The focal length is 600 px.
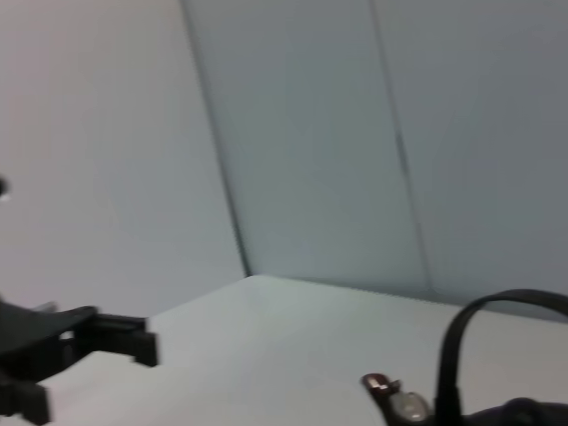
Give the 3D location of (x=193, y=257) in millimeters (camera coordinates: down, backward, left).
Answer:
(72, -985, 146)

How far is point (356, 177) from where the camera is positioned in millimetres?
772

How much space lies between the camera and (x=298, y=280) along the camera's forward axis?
0.94 meters

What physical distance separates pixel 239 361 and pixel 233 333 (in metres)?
0.10

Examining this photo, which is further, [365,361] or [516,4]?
[365,361]

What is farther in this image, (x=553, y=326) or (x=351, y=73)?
(x=351, y=73)

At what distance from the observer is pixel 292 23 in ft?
2.56

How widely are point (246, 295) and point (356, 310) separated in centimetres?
23.5

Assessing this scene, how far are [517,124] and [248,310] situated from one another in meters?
0.45

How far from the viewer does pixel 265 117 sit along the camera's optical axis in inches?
34.72

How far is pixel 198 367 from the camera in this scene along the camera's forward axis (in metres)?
0.69

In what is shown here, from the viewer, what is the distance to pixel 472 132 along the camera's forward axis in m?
0.61

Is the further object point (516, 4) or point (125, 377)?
point (125, 377)

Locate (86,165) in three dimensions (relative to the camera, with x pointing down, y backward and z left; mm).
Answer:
(-69, -885, 285)

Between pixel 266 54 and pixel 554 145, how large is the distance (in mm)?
424

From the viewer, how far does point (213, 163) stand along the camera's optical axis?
100.3 cm

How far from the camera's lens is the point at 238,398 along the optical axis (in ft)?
1.93

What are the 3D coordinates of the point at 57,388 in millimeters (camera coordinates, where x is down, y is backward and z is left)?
(210, -736, 270)

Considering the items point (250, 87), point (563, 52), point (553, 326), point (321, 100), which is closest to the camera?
point (563, 52)

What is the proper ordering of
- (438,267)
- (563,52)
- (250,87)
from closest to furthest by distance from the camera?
(563,52) → (438,267) → (250,87)

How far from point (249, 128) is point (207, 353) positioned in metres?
0.36

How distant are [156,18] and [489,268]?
0.62 meters

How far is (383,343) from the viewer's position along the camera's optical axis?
0.63m
